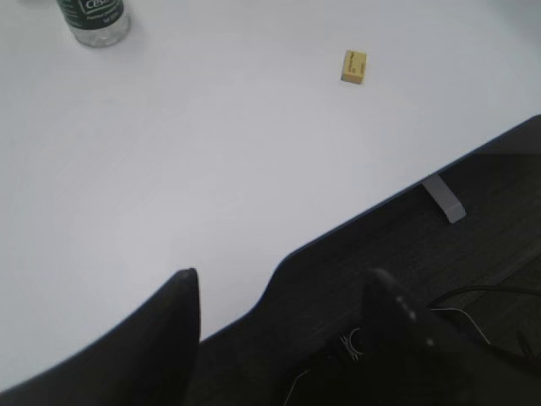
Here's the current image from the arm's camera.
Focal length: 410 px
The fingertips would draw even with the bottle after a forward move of 32.2 centimetres.
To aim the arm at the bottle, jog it 16.6 centimetres left and 7.8 centimetres up.
